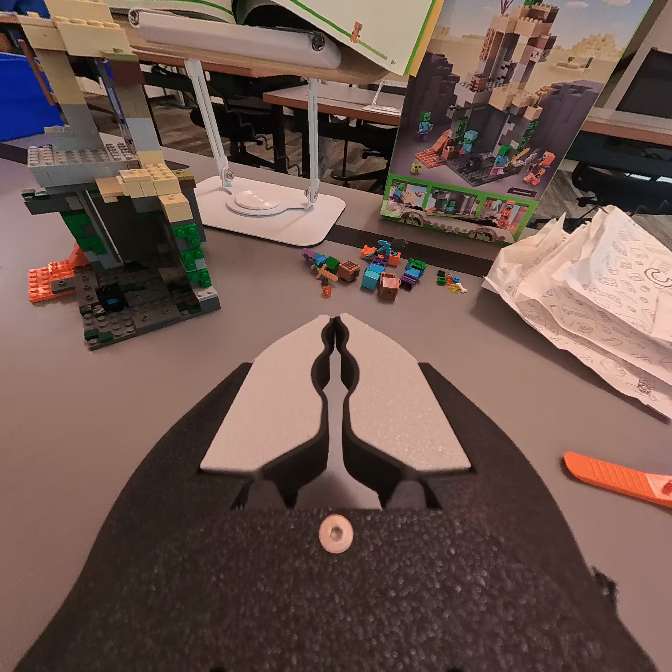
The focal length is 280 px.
**Question:** Please report the distance between the lens and the half-built lego model located at (117,225). Round it. Say it as you would aloud.
**Answer:** Twenty-five centimetres

**Question:** how far is the half-built lego model located at (117,225) from point (226,305) in real life
Round it. Say it as you would aloud.
**Answer:** Twelve centimetres

**Question:** please estimate depth for point (14,465)
Round it. Say it as you would aloud.
**Answer:** Fifteen centimetres

**Question:** Please report the distance between the lens and point (220,454). Round it. Say it as you would aloud.
**Answer:** Seven centimetres

**Question:** how much further is point (656,119) than point (61,251) from the cam
Round it. Say it as you would aloud.
**Answer:** One hundred three centimetres

**Question:** what is distance of point (226,305) to the camera
Round it. Say it as you would aloud.
**Answer:** Twenty-six centimetres

**Question:** Does the camera see point (169,404) at a greater distance than point (553,200)?
**Answer:** No

